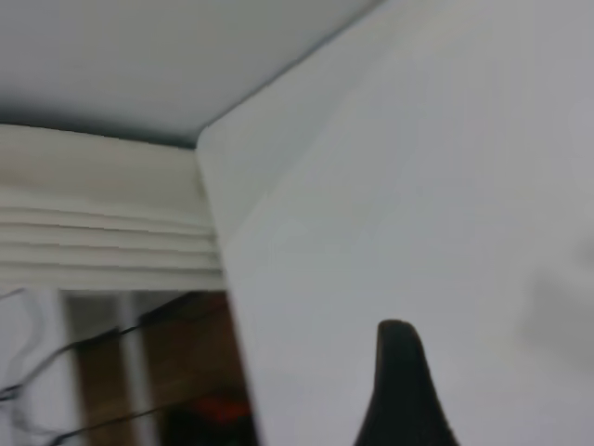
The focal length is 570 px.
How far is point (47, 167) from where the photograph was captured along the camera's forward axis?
643 mm

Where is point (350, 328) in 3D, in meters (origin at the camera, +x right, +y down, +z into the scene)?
(0.051, 0.107, 0.615)

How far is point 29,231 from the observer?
0.64 metres

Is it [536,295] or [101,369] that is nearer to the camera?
[536,295]

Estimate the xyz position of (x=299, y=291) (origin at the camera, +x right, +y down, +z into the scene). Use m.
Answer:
(-0.005, 0.071, 0.654)

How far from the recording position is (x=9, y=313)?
1217 millimetres

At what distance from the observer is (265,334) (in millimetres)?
677

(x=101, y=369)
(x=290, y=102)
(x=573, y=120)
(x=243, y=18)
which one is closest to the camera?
(x=573, y=120)

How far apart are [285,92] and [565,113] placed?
1.033 ft

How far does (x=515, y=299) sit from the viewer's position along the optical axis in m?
0.52

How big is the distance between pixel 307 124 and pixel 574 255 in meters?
0.32

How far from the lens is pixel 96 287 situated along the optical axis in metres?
0.69

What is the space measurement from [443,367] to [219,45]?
1.339ft

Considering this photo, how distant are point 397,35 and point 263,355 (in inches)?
15.38

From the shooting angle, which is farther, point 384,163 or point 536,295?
point 384,163

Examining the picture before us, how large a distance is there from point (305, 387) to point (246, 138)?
0.31 m

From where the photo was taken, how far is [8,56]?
556 mm

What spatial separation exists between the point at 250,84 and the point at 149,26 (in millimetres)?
168

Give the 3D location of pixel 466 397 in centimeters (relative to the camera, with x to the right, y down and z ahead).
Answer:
(15.4, 15.9, 54.3)

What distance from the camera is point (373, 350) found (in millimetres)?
109

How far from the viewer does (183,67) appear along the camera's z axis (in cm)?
63.9

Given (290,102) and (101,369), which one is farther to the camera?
(101,369)

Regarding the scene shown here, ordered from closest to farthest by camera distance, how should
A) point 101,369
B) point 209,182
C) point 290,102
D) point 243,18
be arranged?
point 243,18 → point 290,102 → point 209,182 → point 101,369
